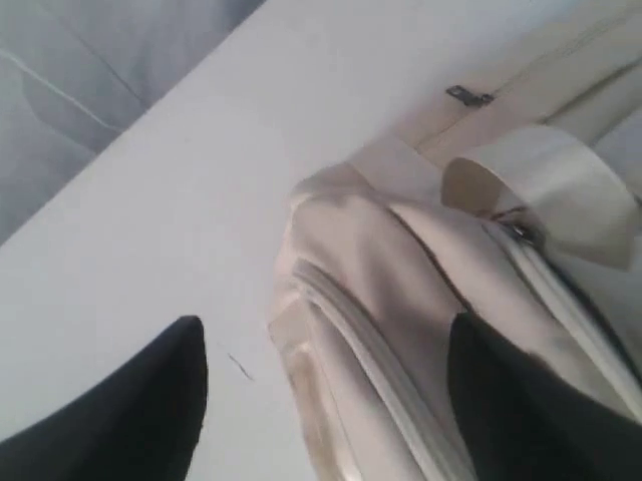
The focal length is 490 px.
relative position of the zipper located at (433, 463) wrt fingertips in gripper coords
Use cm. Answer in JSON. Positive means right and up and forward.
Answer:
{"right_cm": 3.6, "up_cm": -6.3, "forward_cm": 2.6}
